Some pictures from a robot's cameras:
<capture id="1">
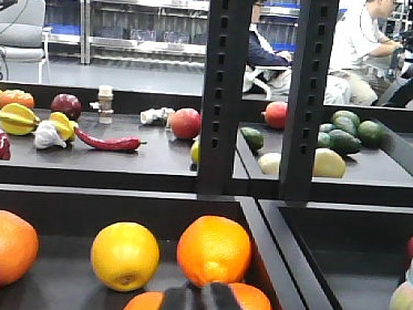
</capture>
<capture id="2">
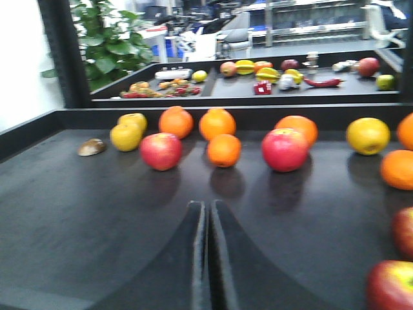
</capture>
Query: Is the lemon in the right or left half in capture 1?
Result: left
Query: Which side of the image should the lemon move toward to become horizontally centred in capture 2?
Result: left
